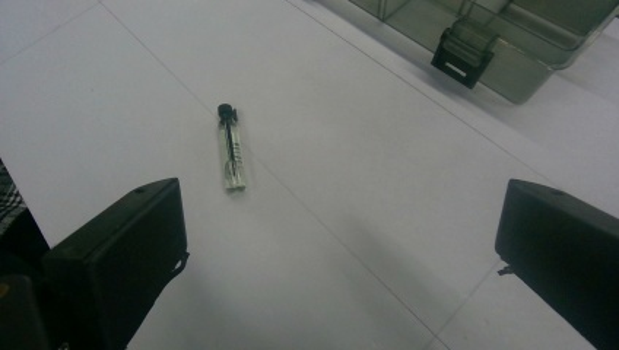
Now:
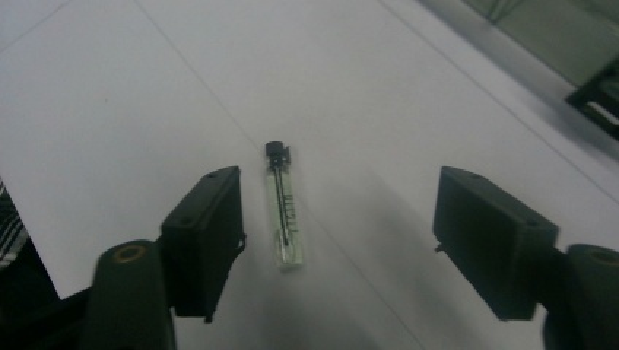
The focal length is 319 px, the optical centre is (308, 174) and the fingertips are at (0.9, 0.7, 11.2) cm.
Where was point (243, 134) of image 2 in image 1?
[201, 105]
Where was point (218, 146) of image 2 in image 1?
[181, 116]
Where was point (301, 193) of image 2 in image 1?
[246, 141]
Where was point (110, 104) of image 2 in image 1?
[95, 94]
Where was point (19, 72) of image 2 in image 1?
[18, 76]
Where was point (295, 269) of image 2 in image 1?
[238, 189]
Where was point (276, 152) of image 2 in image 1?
[226, 111]
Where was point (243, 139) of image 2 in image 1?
[201, 108]
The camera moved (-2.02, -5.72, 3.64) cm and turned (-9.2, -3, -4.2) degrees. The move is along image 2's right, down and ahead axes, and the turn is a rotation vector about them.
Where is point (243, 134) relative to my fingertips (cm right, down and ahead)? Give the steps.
Same point in image 1: (201, 105)
Lens distortion: small
Corrected for the turn = (201, 105) rotated by (9.2, 3, 4.2) degrees = (222, 43)
Shift in y = 43 - 134 = -91 px
Pixels from centre = 43 - 174 = -131 px
Depth = (focal length * move down - pixels from centre * move ahead) / shift = (319 * (-5.72) - (-131) * 3.64) / (-91) = (-1824.68 - (-476.84)) / (-91) = -1347.84 / (-91) = 14.8 cm
Right of the camera = (x - centre x) * depth / focal length = (243 - 308) * 14.8 / 319 = -3.0 cm
Down from the camera = (y - centre y) * depth / focal length = (134 - 174) * 14.8 / 319 = -1.9 cm
From the fingertips = (right, down, depth) - fingertips = (-3.0, -1.9, 14.8) - (0.9, 0.7, 11.2) = (-3.9, -2.6, 3.6) cm
Between the fingers? no
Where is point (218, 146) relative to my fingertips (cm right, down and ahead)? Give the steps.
Same point in image 1: (181, 116)
Lens distortion: small
Corrected for the turn = (181, 116) rotated by (9.2, 3, 4.2) degrees = (201, 54)
Shift in y = 54 - 146 = -92 px
Pixels from centre = 54 - 174 = -120 px
Depth = (focal length * move down - pixels from centre * move ahead) / shift = (319 * (-5.72) - (-120) * 3.64) / (-92) = (-1824.68 - (-436.8)) / (-92) = -1387.88 / (-92) = 15.1 cm
Right of the camera = (x - centre x) * depth / focal length = (218 - 308) * 15.1 / 319 = -4.3 cm
Down from the camera = (y - centre y) * depth / focal length = (146 - 174) * 15.1 / 319 = -1.3 cm
From the fingertips = (right, down, depth) - fingertips = (-4.3, -1.3, 15.1) - (0.9, 0.7, 11.2) = (-5.2, -2.0, 3.9) cm
Between the fingers? no
